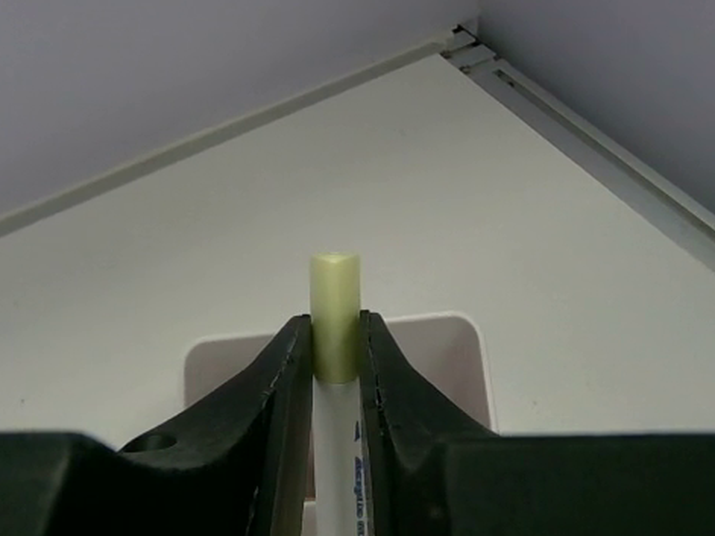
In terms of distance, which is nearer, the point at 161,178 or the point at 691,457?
the point at 691,457

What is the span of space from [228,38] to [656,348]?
1.226 feet

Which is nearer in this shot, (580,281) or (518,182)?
(580,281)

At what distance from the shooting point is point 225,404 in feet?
0.301

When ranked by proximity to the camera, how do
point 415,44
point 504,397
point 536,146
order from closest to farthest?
point 504,397, point 536,146, point 415,44

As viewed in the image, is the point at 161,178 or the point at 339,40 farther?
the point at 339,40

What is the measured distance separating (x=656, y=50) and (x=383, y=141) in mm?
198

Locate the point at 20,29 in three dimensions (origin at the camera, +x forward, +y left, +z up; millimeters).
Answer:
(392, 225, 159)

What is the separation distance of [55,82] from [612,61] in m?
0.409

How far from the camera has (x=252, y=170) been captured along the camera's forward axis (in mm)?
450

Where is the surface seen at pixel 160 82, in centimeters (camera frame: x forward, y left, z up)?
(46.4, 15.4, 14.5)

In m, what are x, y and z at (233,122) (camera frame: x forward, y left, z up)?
(0.510, 0.106, 0.125)

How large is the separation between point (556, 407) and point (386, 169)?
0.681ft

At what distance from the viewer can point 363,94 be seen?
496 mm

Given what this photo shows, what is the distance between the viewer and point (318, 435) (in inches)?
5.86

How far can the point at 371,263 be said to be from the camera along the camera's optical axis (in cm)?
38.1

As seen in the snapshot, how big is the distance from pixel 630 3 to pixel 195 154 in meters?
0.336

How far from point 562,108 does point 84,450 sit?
0.497 m

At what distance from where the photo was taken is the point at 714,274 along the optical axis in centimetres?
35.1

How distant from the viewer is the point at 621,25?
1.368ft

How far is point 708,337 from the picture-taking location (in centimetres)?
32.3

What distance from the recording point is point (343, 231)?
40.1 cm

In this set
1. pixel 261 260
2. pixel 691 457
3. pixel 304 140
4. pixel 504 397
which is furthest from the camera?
pixel 304 140
